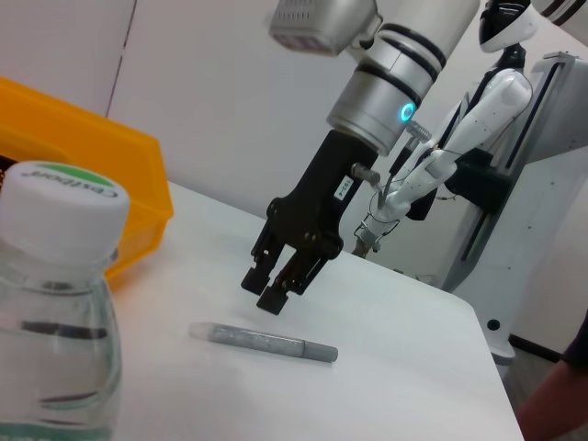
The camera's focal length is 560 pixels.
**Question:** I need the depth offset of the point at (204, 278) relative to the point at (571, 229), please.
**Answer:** around -2.18 metres

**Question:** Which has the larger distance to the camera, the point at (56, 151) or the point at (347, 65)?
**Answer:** the point at (347, 65)

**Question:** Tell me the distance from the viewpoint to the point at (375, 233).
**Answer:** around 2.10 metres

